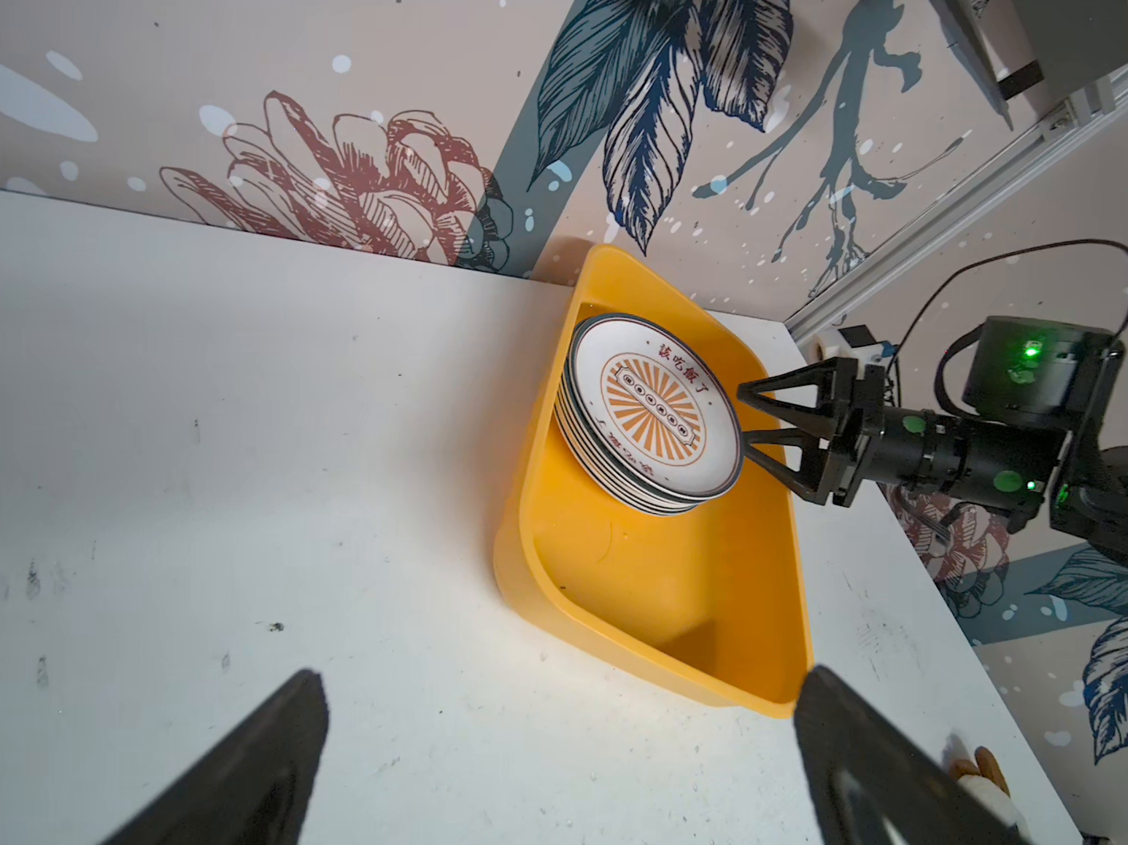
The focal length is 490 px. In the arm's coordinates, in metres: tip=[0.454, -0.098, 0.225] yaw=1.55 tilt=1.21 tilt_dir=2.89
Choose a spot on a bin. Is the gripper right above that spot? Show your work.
Bin: pixel (735, 612)
Where the gripper would land: (324, 782)
Offset right in the picture: about 0.293 m
Offset up in the picture: about 0.115 m
Picture right, in the arm's axes = (cos(yaw), sin(yaw)) = (cos(1.55), sin(1.55)) = (0.021, 1.000)
Picture up, in the arm's axes = (-sin(yaw), cos(yaw)) = (-1.000, 0.021)
Move = offset right * picture right + offset up * picture up = 0.293 * (0.021, 1.000) + 0.115 * (-1.000, 0.021) = (-0.109, 0.295) m
New position = tip + move = (0.454, -0.098) + (-0.109, 0.295) = (0.345, 0.197) m
Distance to move = sqrt((-0.109)^2 + 0.295^2) = 0.314 m
Lined up (within 0.02 m)? 0.314 >= 0.02, so no
